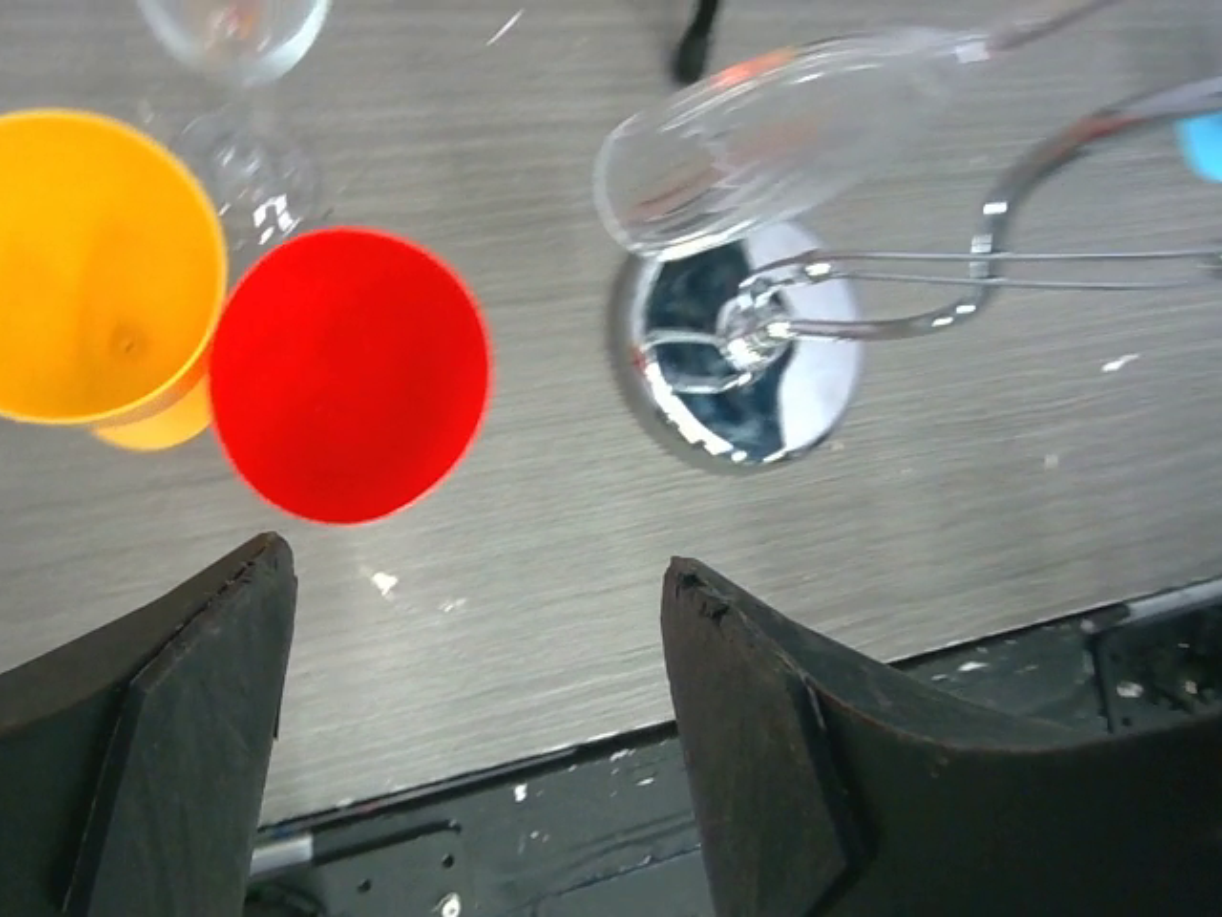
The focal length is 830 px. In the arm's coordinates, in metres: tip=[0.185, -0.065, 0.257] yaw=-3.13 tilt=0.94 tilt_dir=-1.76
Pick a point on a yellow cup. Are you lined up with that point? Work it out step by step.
Yellow cup: at (54, 247)
Going straight down, the gripper lands at: (348, 520)
Offset right in the picture ≈ -0.106 m
Offset up in the picture ≈ 0.092 m
Picture right, in the arm's axes = (cos(yaw), sin(yaw)) = (cos(-3.13), sin(-3.13)) = (-1.000, -0.012)
Picture up, in the arm's axes = (-sin(yaw), cos(yaw)) = (0.012, -1.000)
Move = offset right × picture right + offset up × picture up = -0.106 × (-1.000, -0.012) + 0.092 × (0.012, -1.000) = (0.107, -0.091) m
Goal = tip + move = (0.185, -0.065) + (0.107, -0.091) = (0.292, -0.156) m
Length of the move = √(0.107² + (-0.091)²) = 0.140 m
Lined up (within 0.02 m)? 0.140 ≥ 0.02, so no
